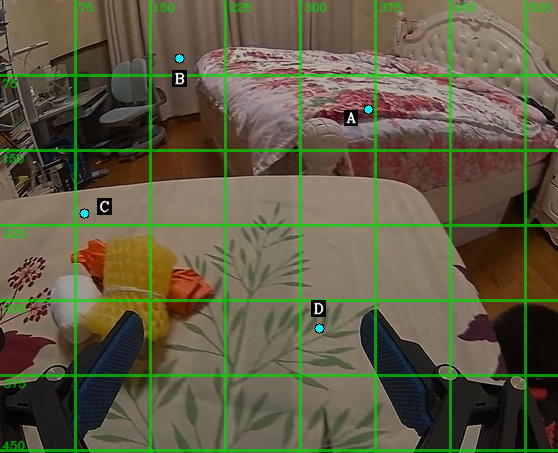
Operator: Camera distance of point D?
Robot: About 18.4 centimetres
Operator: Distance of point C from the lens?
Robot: About 30.1 centimetres
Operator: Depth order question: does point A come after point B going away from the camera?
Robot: No
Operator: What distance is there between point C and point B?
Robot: About 255.8 centimetres
